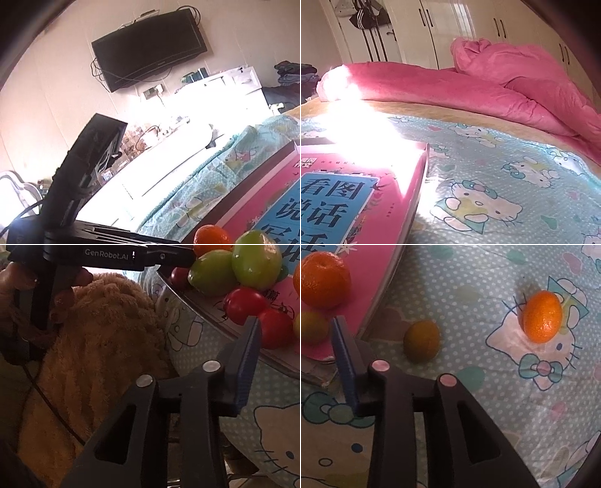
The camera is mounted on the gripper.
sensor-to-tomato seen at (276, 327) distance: 14.7 centimetres
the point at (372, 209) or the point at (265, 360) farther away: the point at (372, 209)
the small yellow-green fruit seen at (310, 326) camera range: 14.5 centimetres
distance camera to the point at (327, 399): 13.2 centimetres
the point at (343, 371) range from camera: 8.4 centimetres
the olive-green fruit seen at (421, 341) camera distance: 12.3 centimetres
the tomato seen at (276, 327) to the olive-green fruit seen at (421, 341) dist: 9.5 centimetres
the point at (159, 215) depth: 39.8 centimetres
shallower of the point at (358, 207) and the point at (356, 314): the point at (356, 314)
